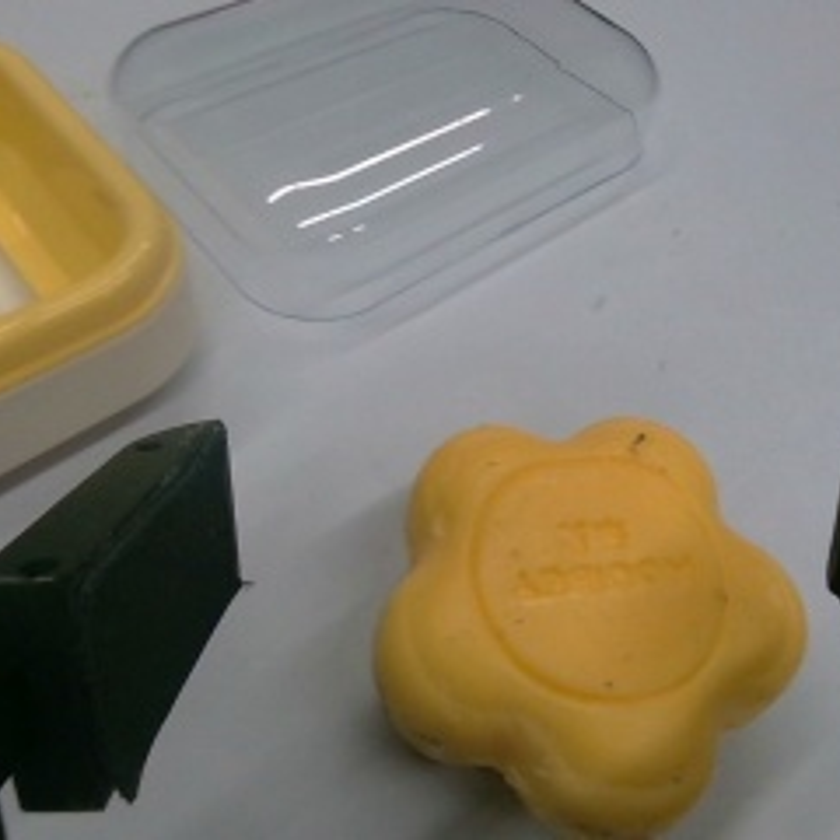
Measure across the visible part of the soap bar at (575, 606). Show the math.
Real span ≈ 6.0 cm
Endpoints: (408, 513), (762, 712)
Span in pixels = sqrt((762 - 408)^2 + (712 - 513)^2) = 406 px
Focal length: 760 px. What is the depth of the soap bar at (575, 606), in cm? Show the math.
Distance = focal length * real span / span in pixels = 760 * 6.0 / 406 = 11.2 cm
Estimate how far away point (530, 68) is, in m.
0.237
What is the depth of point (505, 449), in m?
0.121
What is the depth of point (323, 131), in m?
0.211
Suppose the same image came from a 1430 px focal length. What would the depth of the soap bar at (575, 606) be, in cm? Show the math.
Distance = focal length * real span / span in pixels = 1430 * 6.0 / 406 = 21.1 cm
